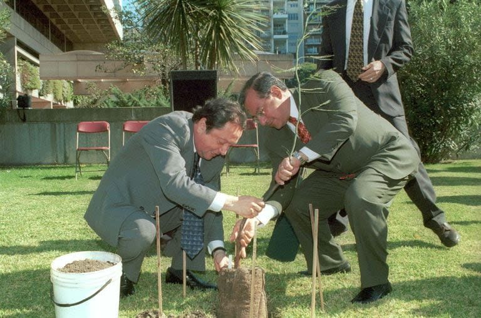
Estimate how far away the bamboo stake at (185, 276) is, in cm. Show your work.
Opposite edges: (184, 251), (184, 297)
Real size ≈ 26.2 cm
Size in the image = 297 - 251 = 46 px
Focal length ≈ 550 px
Depth = focal length * real size / size in the image = 550 * 26.2 / 46 = 313.3 cm
